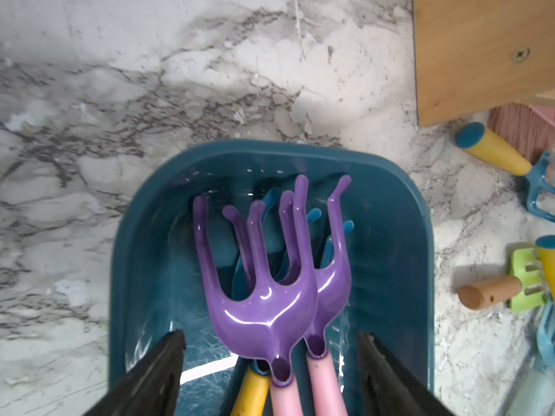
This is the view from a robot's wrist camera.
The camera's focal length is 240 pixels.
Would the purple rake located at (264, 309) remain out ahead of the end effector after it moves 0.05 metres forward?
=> No.
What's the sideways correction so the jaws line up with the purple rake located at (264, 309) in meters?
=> Left by 0.002 metres.
